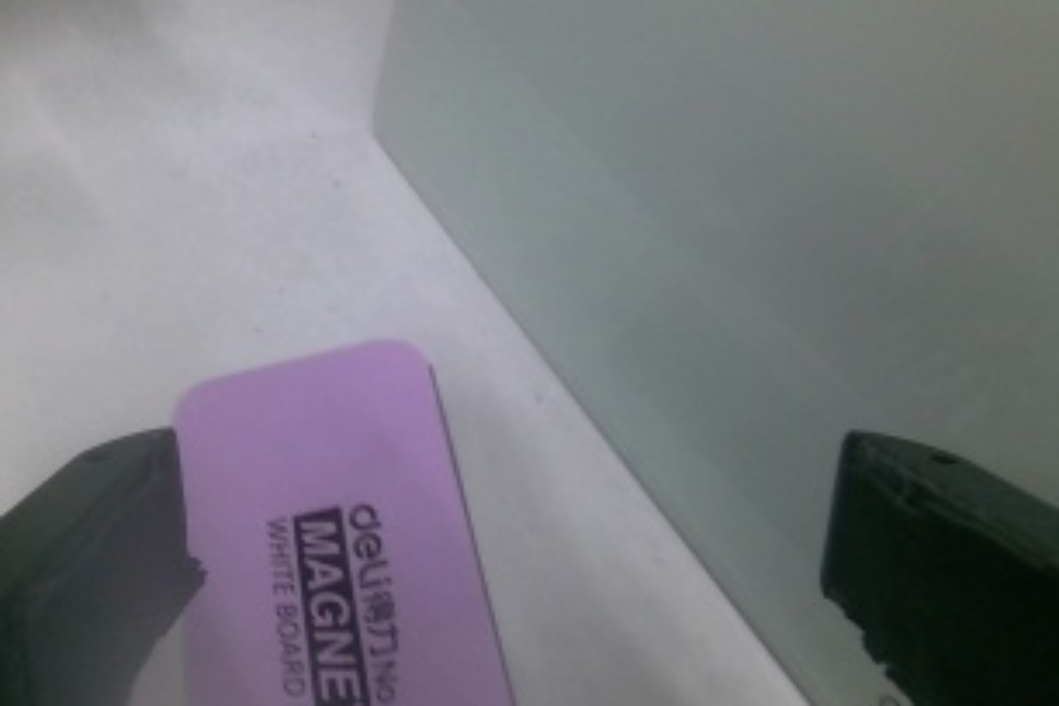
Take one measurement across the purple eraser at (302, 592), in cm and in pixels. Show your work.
True size ≈ 4.7 cm
Opposite edges: (199, 597), (483, 585)
Apparent size = √((483 − 199)² + (597 − 585)²) = 284 px
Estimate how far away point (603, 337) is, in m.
0.154
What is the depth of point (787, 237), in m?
0.114
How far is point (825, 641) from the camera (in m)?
0.126
